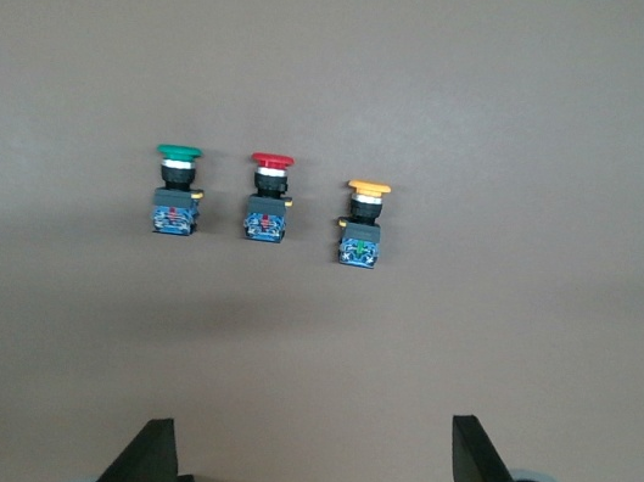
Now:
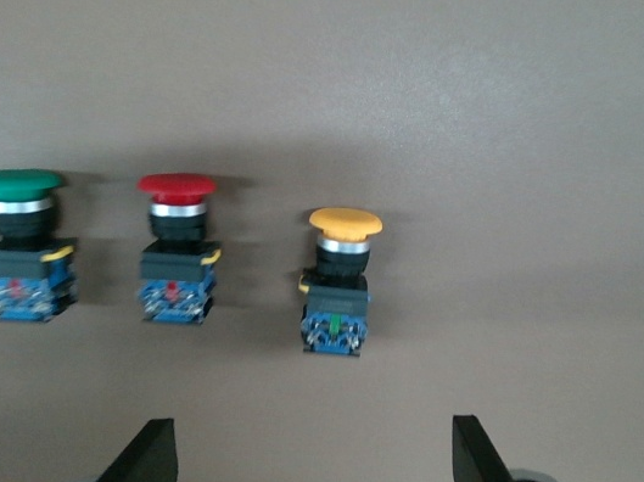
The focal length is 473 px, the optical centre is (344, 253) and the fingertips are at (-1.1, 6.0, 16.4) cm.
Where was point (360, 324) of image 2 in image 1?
[375, 248]
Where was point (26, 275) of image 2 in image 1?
[179, 206]
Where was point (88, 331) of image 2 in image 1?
[207, 245]
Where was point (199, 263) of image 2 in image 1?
[283, 204]
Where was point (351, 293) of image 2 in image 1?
[370, 228]
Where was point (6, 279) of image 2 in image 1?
[167, 207]
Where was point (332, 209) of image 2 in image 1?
[361, 180]
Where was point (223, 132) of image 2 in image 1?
[298, 130]
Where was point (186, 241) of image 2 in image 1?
[276, 191]
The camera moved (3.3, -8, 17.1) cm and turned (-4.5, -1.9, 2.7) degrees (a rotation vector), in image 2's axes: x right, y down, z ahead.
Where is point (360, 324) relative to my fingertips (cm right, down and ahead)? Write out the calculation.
Same point in image 1: (375, 248)
Lens distortion: small
With the camera's turn undone = (375, 248) rotated by (4.5, 1.9, -2.7) degrees = (390, 209)
Disparity in y = 209 - 324 = -115 px
Pixels from centre = 209 - 253 = -44 px
Depth = (focal length × move down - pixels from centre × move ahead) / disparity = (473 × (-8) - (-44) × 17.1) / (-115) = (-3784 - (-752.4)) / (-115) = -3031.6 / (-115) = 26.4 cm
Right of the camera = (x - centre x) × depth / focal length = (360 - 344) × 26.4 / 473 = 0.9 cm
Down from the camera = (y - centre y) × depth / focal length = (324 - 253) × 26.4 / 473 = 4.0 cm
From the fingertips = (right, down, depth) - fingertips = (0.9, 4.0, 26.4) - (-1.1, 6.0, 16.4) = (2.0, -2.0, 10.0) cm
Between the fingers? no
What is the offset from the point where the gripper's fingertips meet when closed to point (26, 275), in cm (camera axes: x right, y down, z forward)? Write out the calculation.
Same point in image 1: (179, 206)
Lens distortion: small
With the camera's turn undone = (179, 206) rotated by (4.5, 1.9, -2.7) degrees = (192, 176)
Disparity in x = 192 - 26 = 166 px
Pixels from centre = 192 - 344 = -152 px
Depth = (focal length × move right - pixels from centre × move ahead) / disparity = (473 × 3.3 - (-152) × 17.1) / 166 = (1560.9 - (-2599.2)) / 166 = 4160.1 / 166 = 25.1 cm
Right of the camera ≈ -17.1 cm
Down from the camera ≈ 1.2 cm
From the fingertips = (right, down, depth) - fingertips = (-17.1, 1.2, 25.1) - (-1.1, 6.0, 16.4) = (-16.0, -4.8, 8.7) cm
Between the fingers? no
